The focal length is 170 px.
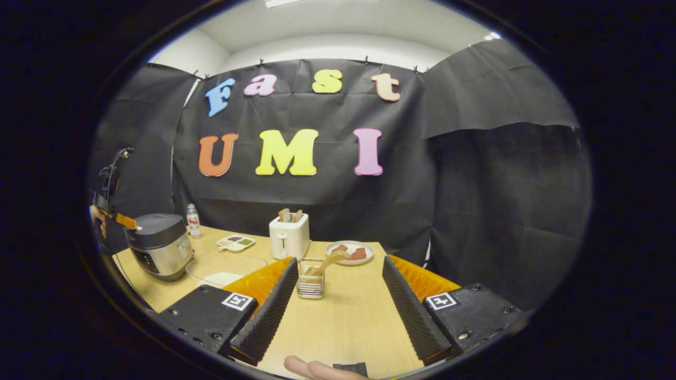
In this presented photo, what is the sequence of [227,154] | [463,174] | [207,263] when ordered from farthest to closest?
[227,154] > [463,174] > [207,263]

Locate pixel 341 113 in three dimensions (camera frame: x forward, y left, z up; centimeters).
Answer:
(85.9, -2.9, 52.1)

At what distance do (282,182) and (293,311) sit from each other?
72.1 centimetres

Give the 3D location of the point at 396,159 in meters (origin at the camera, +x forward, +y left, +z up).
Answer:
(0.877, -0.330, 0.219)

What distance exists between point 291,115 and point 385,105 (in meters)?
0.558

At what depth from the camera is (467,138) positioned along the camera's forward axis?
1.933 ft

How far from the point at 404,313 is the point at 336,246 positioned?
2.100 feet

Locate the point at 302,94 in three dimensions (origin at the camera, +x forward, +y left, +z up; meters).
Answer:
(0.834, 0.208, 0.682)

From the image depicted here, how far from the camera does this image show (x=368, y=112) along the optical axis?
85.2cm

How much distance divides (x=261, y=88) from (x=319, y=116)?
18.56 inches

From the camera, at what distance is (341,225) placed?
910 mm

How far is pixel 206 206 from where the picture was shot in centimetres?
80.9

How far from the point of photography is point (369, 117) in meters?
0.855

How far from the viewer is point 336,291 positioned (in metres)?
0.388

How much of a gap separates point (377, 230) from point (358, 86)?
100.3 centimetres

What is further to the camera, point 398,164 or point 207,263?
point 398,164

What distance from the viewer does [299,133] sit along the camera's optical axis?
0.866 metres

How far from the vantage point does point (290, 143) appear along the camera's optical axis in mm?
866

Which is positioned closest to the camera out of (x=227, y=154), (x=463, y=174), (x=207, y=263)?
(x=207, y=263)

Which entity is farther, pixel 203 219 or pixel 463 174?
pixel 203 219

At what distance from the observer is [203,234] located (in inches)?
26.12

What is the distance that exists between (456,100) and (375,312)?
101.1cm
